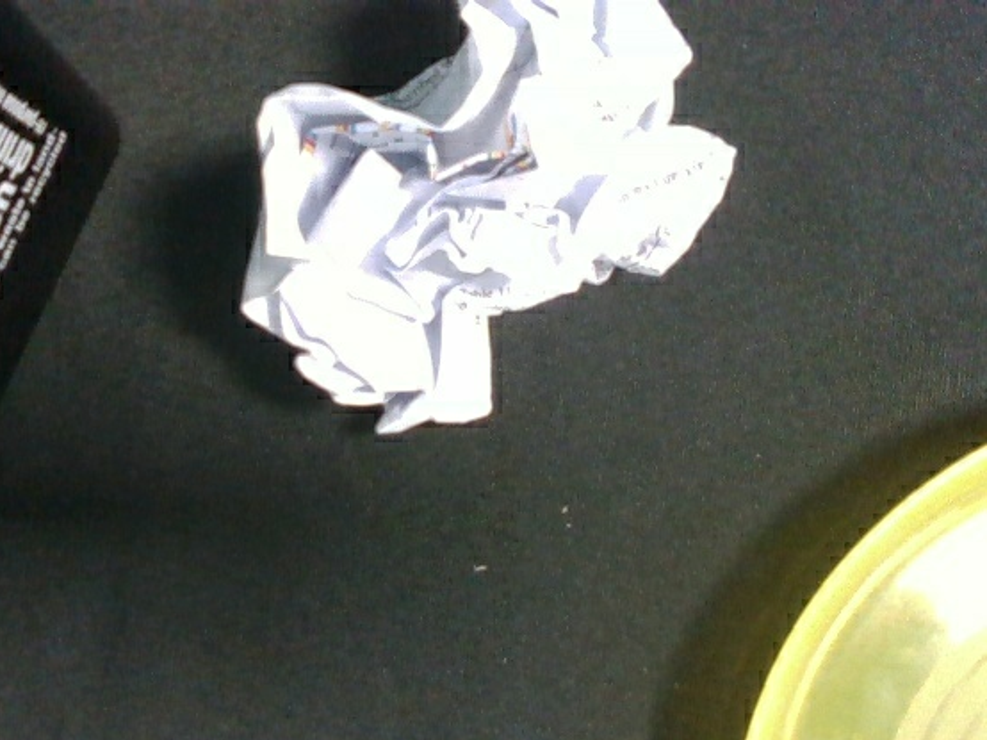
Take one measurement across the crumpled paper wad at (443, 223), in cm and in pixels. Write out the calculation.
True size ≈ 8.4 cm
Endpoints: (248, 321), (673, 108)
Size in pixels = √((673 - 248)² + (321 - 108)²) = 475 px
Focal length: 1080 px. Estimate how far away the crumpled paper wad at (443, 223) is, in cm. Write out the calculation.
Depth = focal length × true size / size in pixels = 1080 × 8.4 / 475 = 19.1 cm
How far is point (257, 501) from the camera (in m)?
0.232
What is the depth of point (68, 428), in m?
0.232
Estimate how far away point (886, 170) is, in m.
0.229
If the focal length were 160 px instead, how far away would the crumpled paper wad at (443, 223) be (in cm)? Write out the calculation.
Depth = focal length × true size / size in pixels = 160 × 8.4 / 475 = 2.8 cm
